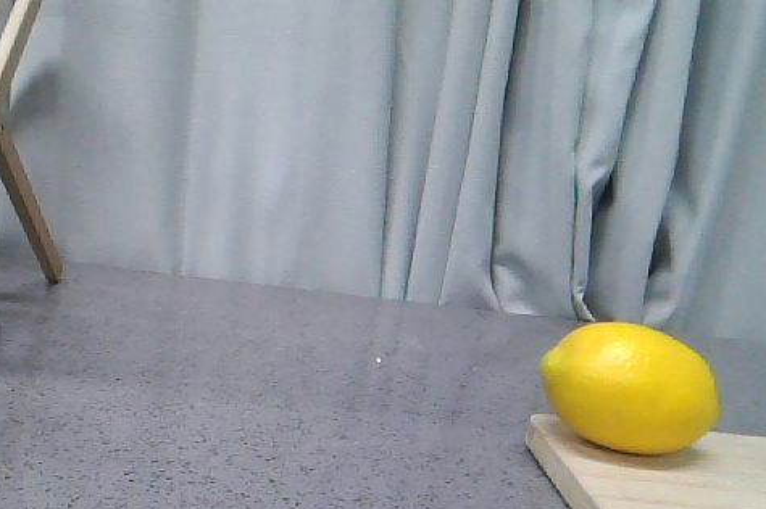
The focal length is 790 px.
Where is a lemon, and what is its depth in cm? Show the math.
Position in the image: (626, 385)
Endpoints: (630, 324), (630, 451)
Apparent size = 451 − 324 = 127 px
Actual size ≈ 6.2 cm
Distance from the camera = focal length × actual size ÷ apparent size = 790 × 6.2 ÷ 127 = 38.6 cm
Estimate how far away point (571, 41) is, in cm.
66.6
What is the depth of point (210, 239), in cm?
76.6
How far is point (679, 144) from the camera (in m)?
0.71
